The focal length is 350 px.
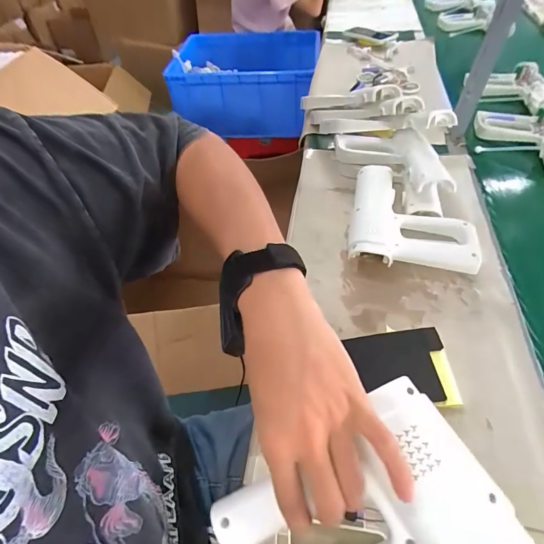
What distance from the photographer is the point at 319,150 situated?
0.76 metres

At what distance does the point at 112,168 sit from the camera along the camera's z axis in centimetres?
29.2

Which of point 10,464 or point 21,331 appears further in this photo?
point 21,331

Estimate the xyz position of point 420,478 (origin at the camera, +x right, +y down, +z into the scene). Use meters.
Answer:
(0.097, 0.135, 0.228)

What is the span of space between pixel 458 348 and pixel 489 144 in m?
0.52

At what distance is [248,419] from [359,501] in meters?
0.35

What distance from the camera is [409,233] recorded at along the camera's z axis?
1.840ft

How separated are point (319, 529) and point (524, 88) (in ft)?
3.65

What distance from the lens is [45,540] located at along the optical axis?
0.762 feet

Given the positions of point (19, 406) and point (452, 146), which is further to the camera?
point (452, 146)

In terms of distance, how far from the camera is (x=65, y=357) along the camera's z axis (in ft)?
0.95

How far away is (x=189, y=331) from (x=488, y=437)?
2.324 ft

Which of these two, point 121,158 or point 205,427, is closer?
point 121,158

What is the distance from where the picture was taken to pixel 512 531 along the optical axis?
0.22 meters

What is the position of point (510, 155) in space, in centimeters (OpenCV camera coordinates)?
(51.1, -24.9, 74.9)

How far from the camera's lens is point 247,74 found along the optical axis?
1155 millimetres

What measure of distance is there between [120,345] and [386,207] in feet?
1.48

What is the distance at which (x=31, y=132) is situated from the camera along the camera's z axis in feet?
0.83

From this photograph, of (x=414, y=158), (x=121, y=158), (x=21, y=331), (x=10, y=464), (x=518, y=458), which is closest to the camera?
(x=10, y=464)

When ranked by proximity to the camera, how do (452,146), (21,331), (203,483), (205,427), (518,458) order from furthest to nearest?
(452,146) → (205,427) → (203,483) → (518,458) → (21,331)

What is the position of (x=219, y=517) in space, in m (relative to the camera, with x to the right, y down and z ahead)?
(-0.038, 0.176, 0.251)

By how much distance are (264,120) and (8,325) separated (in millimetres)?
1191

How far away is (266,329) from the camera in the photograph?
237 mm
